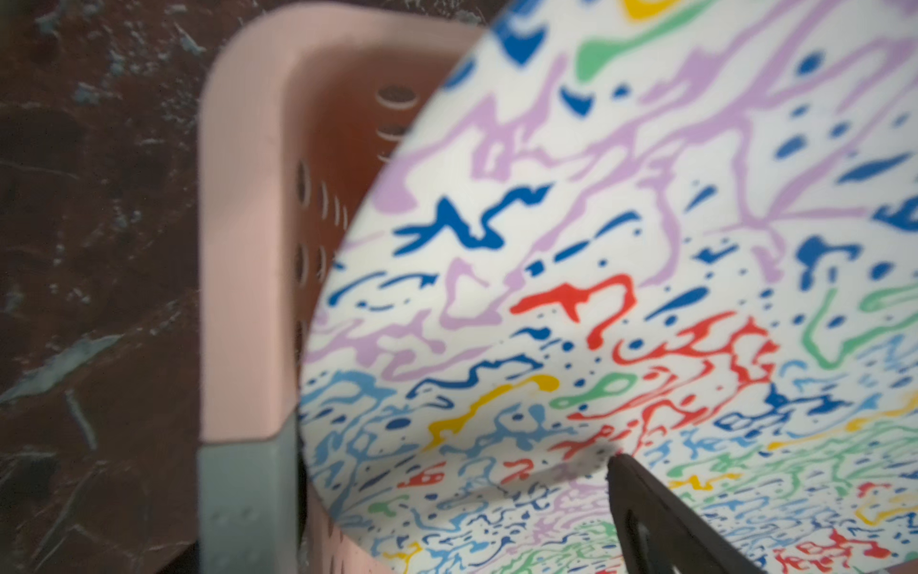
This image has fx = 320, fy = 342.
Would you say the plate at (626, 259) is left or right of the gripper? right
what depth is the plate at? around 56 mm
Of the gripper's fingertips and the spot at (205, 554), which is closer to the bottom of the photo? the spot at (205, 554)
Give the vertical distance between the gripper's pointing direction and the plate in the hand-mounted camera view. 67 mm up
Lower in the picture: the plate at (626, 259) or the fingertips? the fingertips
